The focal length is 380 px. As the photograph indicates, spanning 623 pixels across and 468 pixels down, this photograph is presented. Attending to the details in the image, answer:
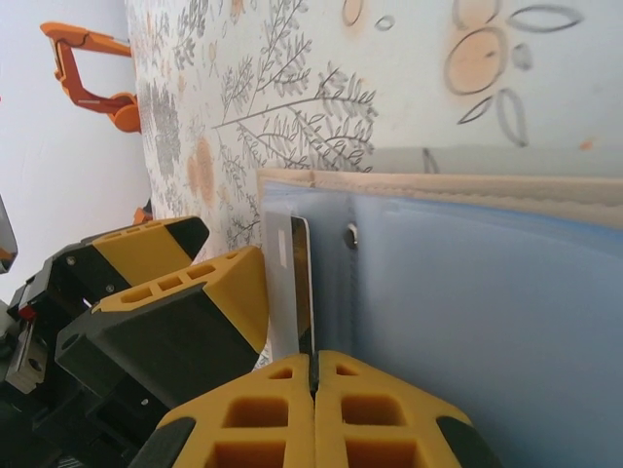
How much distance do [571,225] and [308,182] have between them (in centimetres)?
8.0

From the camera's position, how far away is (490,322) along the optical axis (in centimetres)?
7.0

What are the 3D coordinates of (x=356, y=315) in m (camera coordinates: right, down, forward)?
(0.012, 0.023, 0.106)

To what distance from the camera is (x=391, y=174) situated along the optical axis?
0.092 m

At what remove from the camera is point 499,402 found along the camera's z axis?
71 mm

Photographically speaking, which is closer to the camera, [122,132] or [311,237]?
[311,237]

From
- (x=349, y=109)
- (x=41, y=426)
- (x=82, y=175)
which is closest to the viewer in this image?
(x=349, y=109)

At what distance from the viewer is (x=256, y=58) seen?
6.14 inches

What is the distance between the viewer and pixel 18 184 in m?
0.568

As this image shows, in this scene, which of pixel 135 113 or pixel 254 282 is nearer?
pixel 254 282

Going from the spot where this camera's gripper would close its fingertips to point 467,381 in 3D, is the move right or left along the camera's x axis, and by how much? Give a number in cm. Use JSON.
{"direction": "right", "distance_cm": 3.0}

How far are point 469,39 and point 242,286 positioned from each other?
0.107 m

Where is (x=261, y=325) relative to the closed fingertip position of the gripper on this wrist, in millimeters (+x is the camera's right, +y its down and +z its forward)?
(-20, 1, 52)

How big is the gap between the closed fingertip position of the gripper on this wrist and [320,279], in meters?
0.031

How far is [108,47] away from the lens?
58.9 centimetres

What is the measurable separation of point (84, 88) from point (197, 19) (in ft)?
1.548

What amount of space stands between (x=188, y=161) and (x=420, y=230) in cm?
25.6

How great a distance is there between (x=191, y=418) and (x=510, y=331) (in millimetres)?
56

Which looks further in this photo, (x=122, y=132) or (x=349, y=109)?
(x=122, y=132)

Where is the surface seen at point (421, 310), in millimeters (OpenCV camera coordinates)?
(24, 17, 85)

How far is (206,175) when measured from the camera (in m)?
0.254

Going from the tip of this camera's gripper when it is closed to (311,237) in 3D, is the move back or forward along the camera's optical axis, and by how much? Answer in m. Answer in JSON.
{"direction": "forward", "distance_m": 0.025}

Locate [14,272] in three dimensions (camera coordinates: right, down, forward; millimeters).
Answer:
(-460, 60, 585)

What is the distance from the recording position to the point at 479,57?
69 mm

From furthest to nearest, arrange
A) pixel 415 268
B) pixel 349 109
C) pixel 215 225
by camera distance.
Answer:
1. pixel 215 225
2. pixel 349 109
3. pixel 415 268

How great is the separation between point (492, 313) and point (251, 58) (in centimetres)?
13.9

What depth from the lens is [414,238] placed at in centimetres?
8.4
